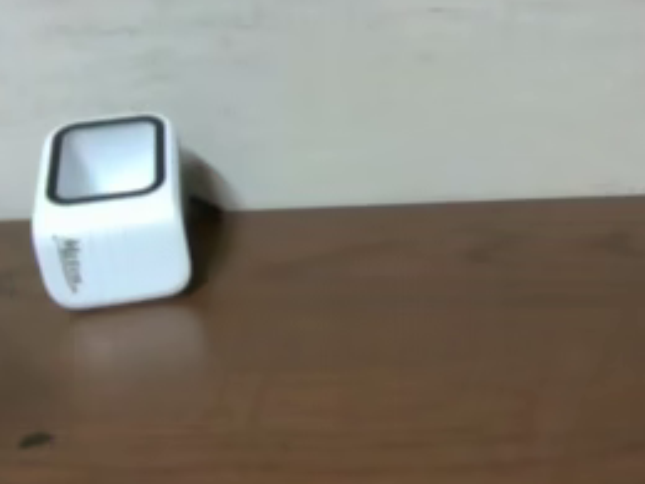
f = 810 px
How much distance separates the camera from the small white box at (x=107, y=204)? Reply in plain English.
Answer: Seen from the camera, the small white box at (x=107, y=204) lies at a depth of 0.470 metres.
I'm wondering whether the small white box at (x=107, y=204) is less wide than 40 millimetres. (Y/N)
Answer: N
